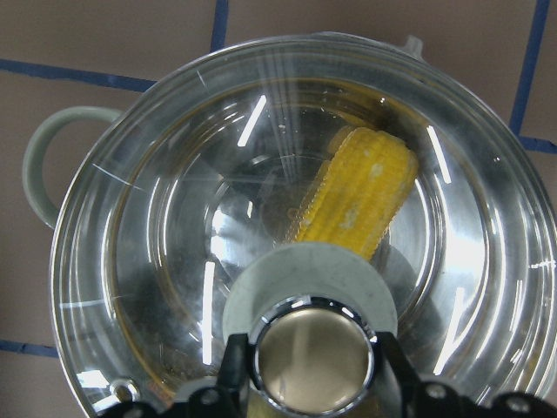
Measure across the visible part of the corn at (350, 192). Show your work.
Physical span ≈ 5.3 cm
Edge pixels: (318, 177), (395, 213)
Span in pixels = √((395 - 318)² + (213 - 177)²) = 85 px
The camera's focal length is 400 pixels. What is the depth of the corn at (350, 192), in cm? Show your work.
Depth = focal length × physical span / span in pixels = 400 × 5.3 / 85 = 24.9 cm
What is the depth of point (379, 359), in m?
0.14
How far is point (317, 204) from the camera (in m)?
0.25
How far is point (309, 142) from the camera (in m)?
0.28
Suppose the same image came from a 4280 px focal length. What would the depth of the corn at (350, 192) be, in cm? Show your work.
Depth = focal length × physical span / span in pixels = 4280 × 5.3 / 85 = 266.9 cm
